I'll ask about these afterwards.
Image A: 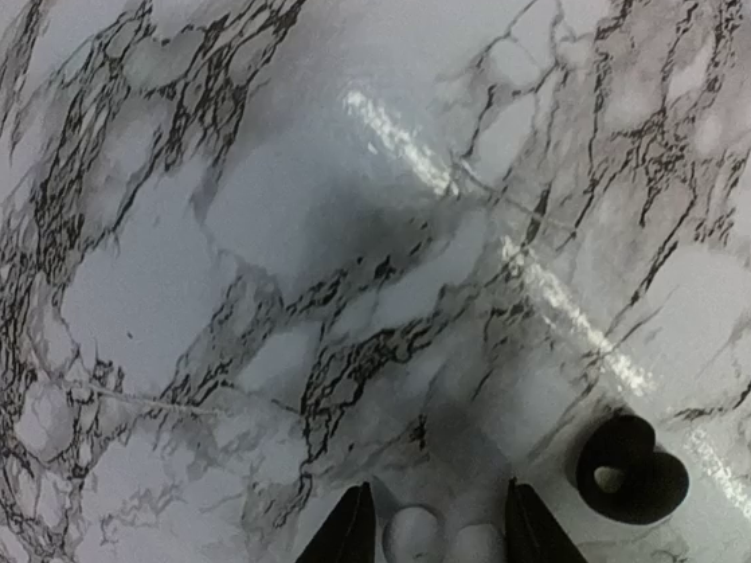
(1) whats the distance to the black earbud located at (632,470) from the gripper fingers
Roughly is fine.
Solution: about 43 mm
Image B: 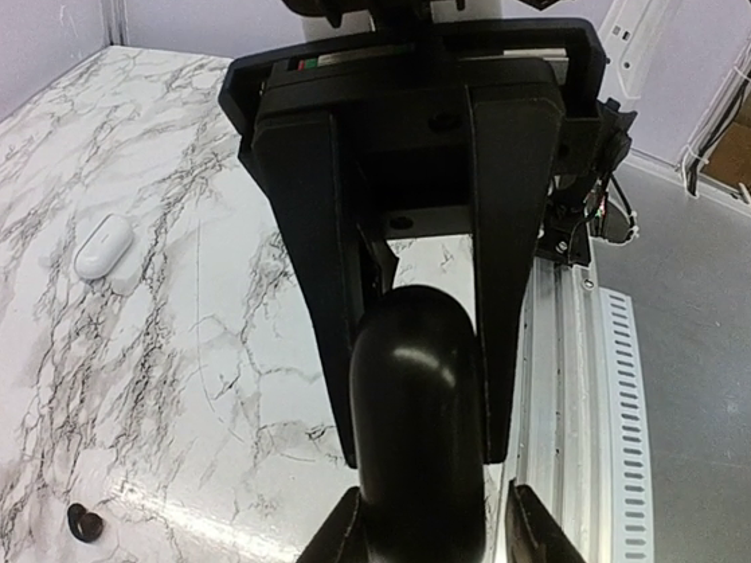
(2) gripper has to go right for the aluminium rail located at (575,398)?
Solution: yes
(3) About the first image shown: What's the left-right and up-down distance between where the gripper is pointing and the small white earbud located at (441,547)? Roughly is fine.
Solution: right: 0 mm / down: 14 mm
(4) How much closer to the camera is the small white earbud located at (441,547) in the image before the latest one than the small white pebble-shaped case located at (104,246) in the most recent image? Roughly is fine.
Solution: 207 mm
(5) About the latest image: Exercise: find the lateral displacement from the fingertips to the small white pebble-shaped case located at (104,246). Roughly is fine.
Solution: left: 273 mm
